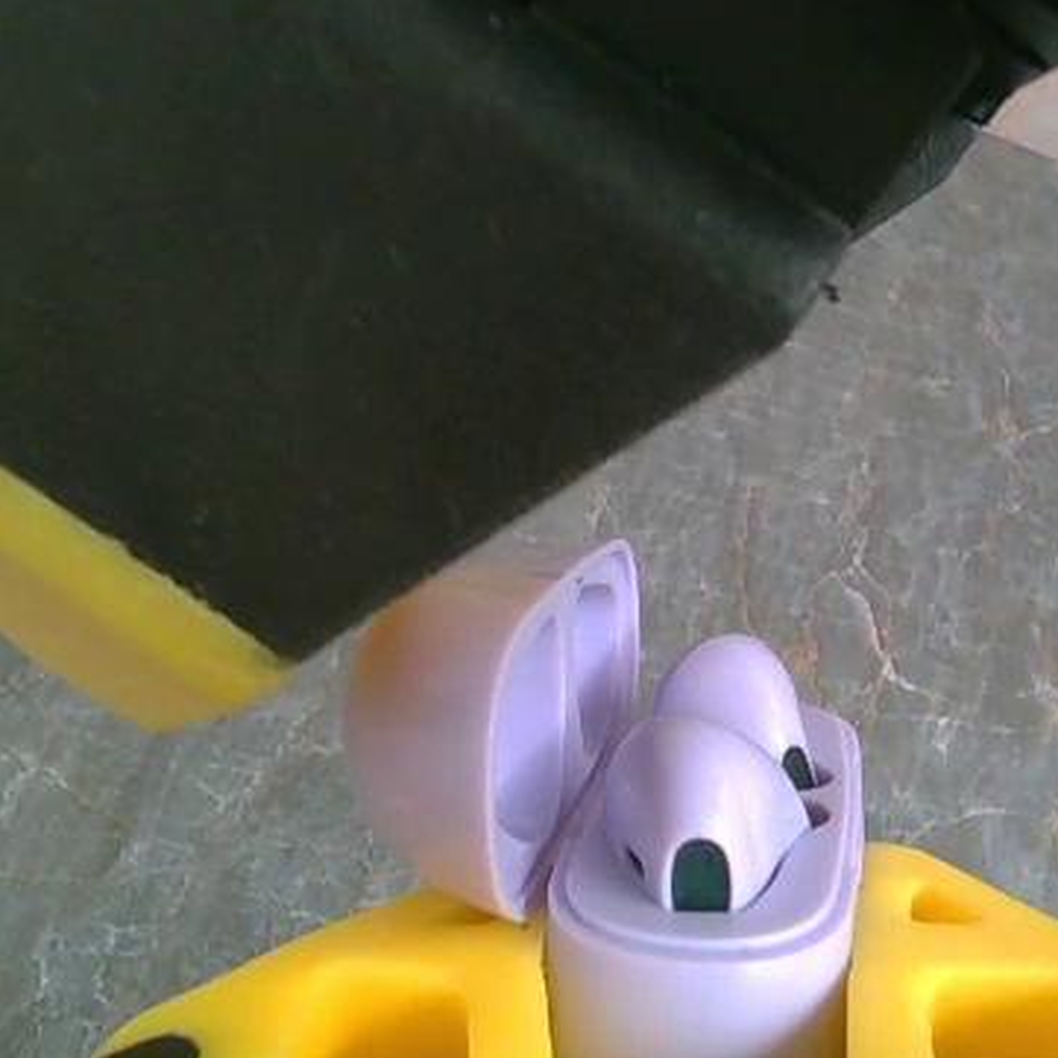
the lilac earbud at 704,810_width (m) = 0.013
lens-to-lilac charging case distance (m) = 0.067
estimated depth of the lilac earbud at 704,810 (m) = 0.071
